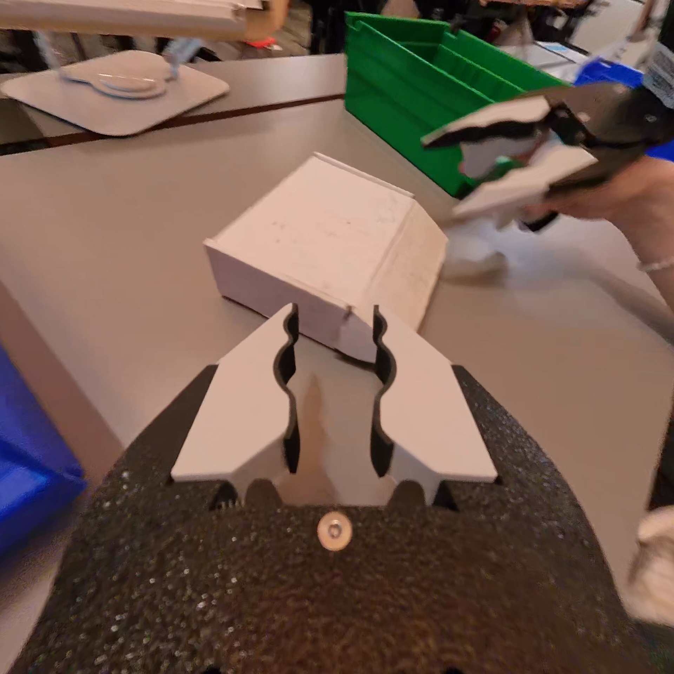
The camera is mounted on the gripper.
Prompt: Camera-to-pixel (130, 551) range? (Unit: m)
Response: 0.051 m

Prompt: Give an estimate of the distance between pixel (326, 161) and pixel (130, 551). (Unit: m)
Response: 0.294 m

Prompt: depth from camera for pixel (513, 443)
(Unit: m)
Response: 0.070 m

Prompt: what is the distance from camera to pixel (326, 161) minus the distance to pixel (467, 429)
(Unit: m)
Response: 0.190 m

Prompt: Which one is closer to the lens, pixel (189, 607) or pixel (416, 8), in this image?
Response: pixel (189, 607)

